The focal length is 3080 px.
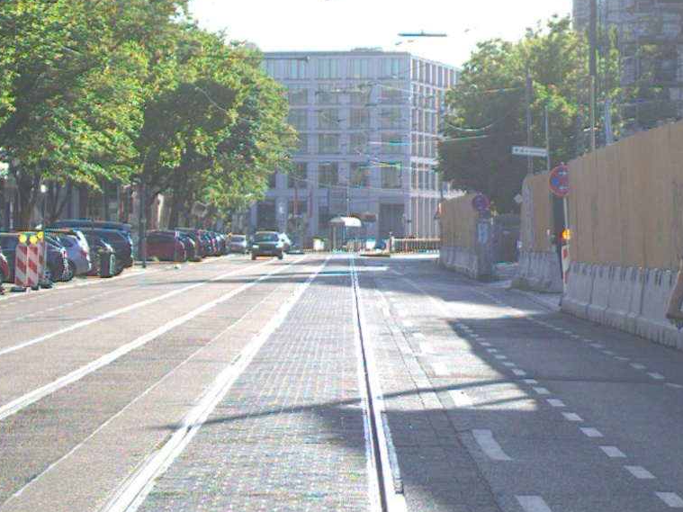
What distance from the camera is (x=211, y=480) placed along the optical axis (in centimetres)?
1808

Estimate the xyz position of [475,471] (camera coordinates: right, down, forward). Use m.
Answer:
(0.83, 1.33, 19.08)

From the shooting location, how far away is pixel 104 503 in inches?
657

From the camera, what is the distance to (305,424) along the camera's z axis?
23.5 meters

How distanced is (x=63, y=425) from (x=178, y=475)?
15.0 ft

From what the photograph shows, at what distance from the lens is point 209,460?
771 inches

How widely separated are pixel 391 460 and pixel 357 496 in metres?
2.68

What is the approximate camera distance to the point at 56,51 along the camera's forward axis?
7331 cm

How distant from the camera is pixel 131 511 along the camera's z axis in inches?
642

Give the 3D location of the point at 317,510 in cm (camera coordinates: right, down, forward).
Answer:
(-13, 134, 1633)

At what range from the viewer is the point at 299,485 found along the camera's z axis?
705 inches

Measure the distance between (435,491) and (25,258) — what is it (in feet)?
189

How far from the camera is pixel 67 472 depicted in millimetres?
18585

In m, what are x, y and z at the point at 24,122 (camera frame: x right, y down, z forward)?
(-7.65, -3.20, 74.69)

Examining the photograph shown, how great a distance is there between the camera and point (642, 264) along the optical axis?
51760 millimetres
